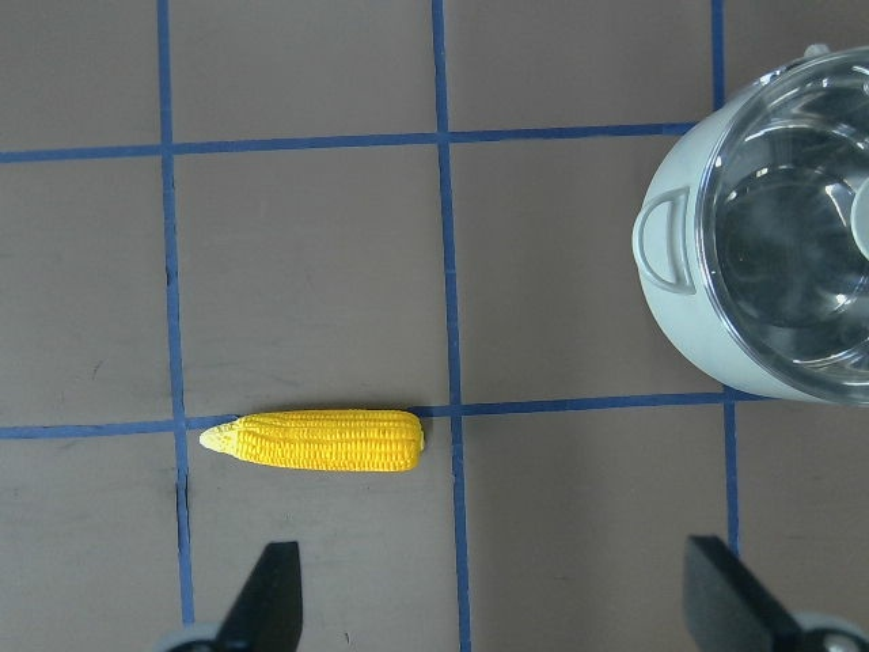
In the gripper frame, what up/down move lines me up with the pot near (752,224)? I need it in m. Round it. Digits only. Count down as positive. -0.10
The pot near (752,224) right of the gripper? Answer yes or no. Yes
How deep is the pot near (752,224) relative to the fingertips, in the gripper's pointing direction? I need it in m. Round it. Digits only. 0.36
